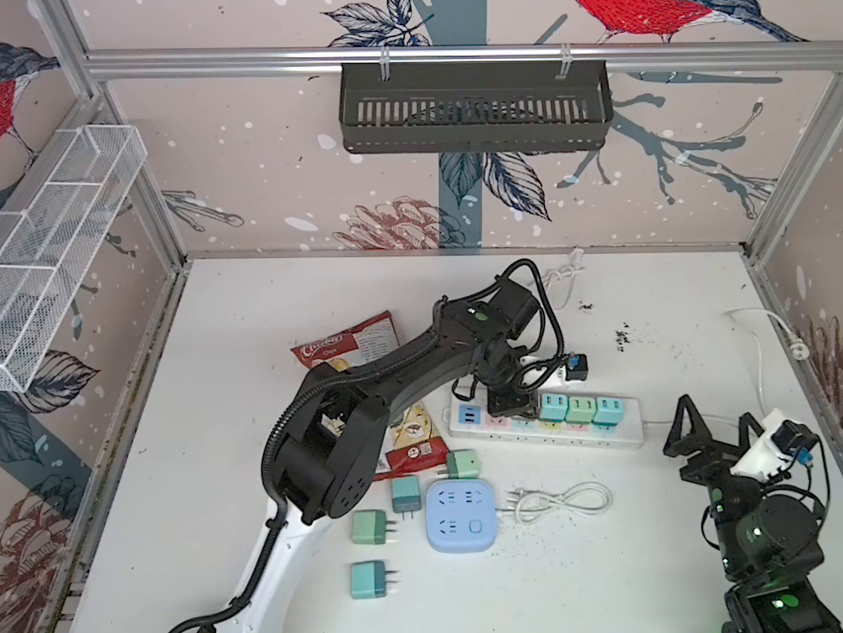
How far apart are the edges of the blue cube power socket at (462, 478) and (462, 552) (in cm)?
10.1
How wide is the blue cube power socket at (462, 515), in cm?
10.6
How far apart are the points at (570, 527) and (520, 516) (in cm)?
7.8
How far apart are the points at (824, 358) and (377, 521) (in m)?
0.82
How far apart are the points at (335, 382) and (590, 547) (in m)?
0.50
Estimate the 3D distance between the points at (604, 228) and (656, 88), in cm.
29.8
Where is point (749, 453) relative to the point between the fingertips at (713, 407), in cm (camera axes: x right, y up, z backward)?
-0.5, -3.5, 10.1
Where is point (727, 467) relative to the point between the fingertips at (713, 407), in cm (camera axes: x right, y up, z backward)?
-2.5, -5.3, 9.1
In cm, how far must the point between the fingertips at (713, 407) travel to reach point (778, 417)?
11.9
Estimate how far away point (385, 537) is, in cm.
87.1
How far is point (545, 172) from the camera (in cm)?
114.6
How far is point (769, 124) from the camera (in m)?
1.06
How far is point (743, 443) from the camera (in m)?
0.80
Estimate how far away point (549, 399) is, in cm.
93.5
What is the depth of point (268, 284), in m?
1.20
